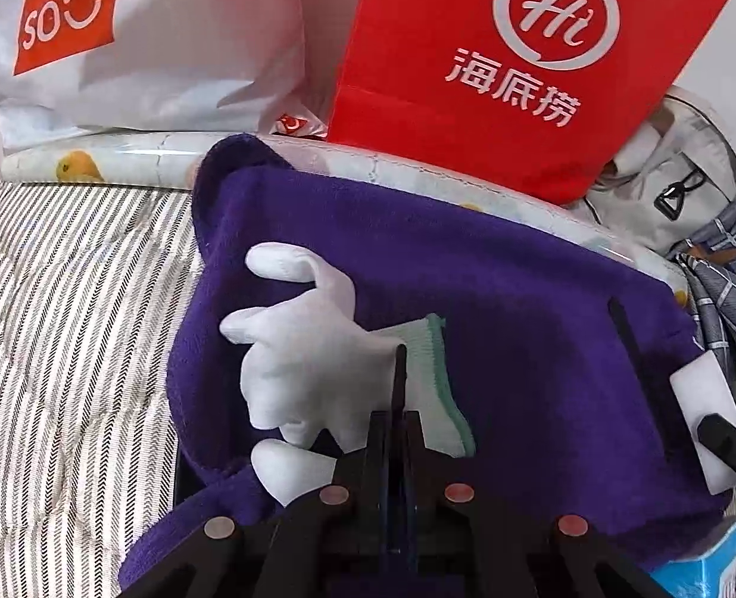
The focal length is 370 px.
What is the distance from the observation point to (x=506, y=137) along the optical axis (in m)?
0.237

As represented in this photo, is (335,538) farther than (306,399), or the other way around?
(306,399)

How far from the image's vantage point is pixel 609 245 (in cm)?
23.2

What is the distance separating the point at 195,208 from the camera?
0.532 feet

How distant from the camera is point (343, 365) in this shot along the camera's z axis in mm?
113

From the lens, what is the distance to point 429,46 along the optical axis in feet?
0.614

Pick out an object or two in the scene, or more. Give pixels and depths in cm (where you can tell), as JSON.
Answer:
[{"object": "rolled printed sheet", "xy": [118, 159], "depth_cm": 17.1}, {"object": "white Miniso bag", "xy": [148, 16]}, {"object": "blue box", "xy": [708, 576]}, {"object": "striped quilt", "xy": [41, 344]}]

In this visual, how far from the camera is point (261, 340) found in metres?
0.116

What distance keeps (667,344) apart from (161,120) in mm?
387

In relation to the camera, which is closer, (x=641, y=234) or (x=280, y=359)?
(x=280, y=359)

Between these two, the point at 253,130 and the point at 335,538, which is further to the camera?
the point at 253,130

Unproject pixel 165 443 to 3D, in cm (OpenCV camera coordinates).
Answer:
(-9.0, 6.0, 13.3)

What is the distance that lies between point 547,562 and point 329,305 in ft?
0.314

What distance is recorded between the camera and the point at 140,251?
0.579 ft

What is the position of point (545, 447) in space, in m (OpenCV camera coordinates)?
(0.096, 0.080, 0.171)

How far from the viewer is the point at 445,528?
6.4cm

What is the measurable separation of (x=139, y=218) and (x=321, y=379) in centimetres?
16.5

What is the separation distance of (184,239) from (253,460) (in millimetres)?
134
